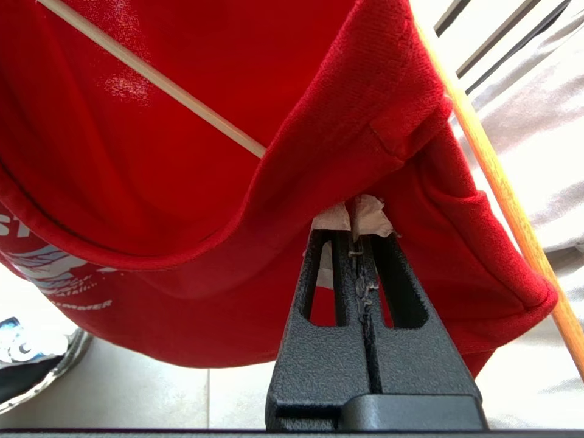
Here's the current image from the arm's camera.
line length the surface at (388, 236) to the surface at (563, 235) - 0.214 m
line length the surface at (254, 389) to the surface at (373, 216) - 1.038 m
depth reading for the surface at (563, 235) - 0.256 m
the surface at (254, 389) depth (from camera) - 1.041 m
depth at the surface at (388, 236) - 0.112 m
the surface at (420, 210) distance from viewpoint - 0.116 m
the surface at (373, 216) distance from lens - 0.116 m
